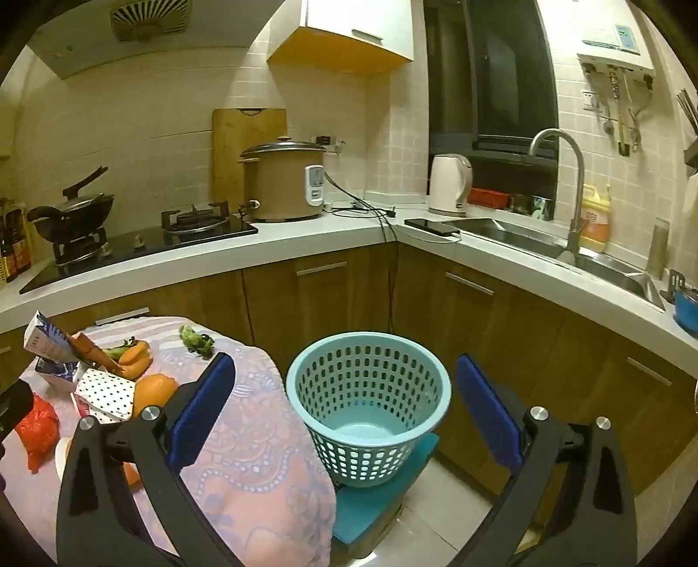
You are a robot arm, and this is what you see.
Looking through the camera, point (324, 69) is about 0.978 m away.
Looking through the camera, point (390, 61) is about 0.885 m away.
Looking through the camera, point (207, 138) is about 0.847 m away.
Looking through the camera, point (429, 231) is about 0.670 m away.
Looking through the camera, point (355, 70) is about 1.017 m away.
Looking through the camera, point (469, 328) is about 0.633 m away.
